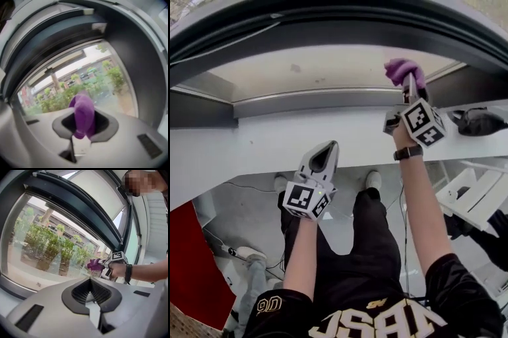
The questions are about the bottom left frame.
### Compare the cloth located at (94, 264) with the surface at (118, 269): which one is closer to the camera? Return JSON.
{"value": "surface at (118, 269)"}

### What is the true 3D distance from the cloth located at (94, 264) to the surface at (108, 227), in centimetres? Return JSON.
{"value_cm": 27.8}

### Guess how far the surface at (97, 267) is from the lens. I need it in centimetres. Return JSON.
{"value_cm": 32.8}

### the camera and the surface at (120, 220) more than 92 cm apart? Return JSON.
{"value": false}

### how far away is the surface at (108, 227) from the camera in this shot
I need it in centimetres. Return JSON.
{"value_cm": 28.2}

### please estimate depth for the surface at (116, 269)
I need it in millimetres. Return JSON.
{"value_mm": 190}

